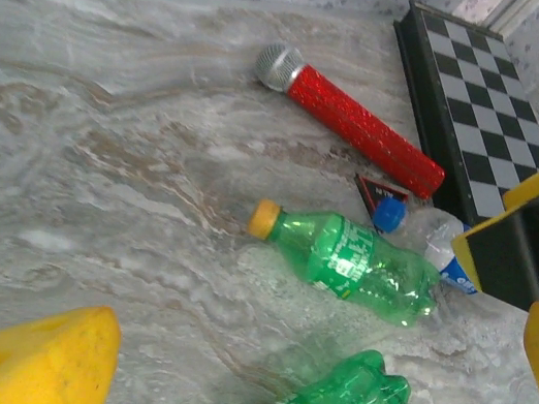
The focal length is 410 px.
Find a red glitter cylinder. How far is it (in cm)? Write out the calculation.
Pixel: (312, 91)
Opposite edges: (296, 78), (437, 188)
Span in pixels = √((437 − 296)² + (188 − 78)²) = 179 px
Actual span ≈ 18.2 cm
Distance from the camera = focal length × actual span ÷ span in pixels = 410 × 18.2 ÷ 179 = 41.7 cm
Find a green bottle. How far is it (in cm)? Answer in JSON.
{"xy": [357, 394], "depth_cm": 25.8}
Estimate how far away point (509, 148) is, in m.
0.49
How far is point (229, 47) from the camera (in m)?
0.44
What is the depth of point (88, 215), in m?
0.30
